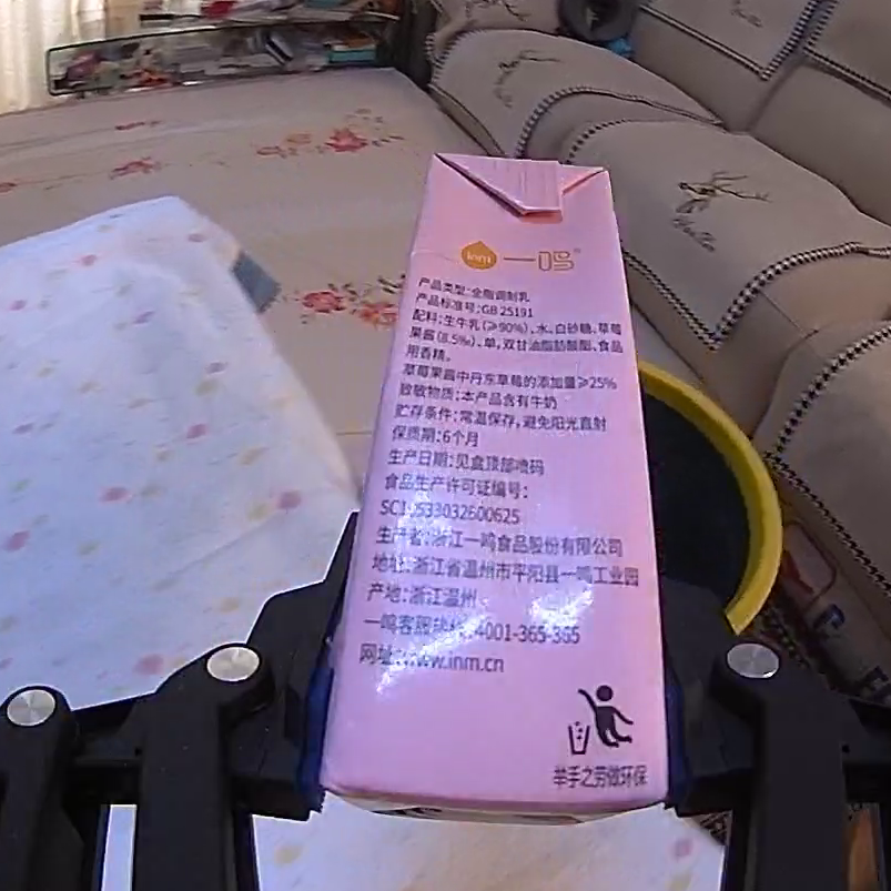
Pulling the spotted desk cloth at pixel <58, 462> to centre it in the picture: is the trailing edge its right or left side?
left

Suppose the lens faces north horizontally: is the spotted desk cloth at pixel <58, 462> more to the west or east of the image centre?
west

